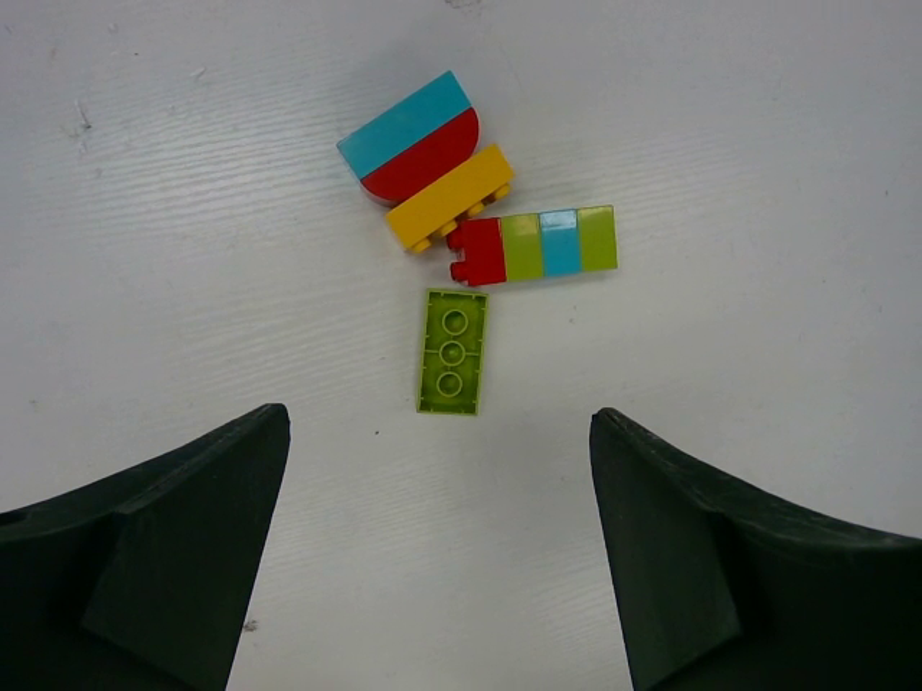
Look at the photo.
The narrow green brick at (597, 219) is out of line with the gripper, and to fix that it must be moved in the image to the left.
As the camera sees it, getting the narrow green brick at (597, 219) to the yellow brick at (463, 190) takes a move of 6.5 centimetres left, 1.1 centimetres up and 0.9 centimetres back.
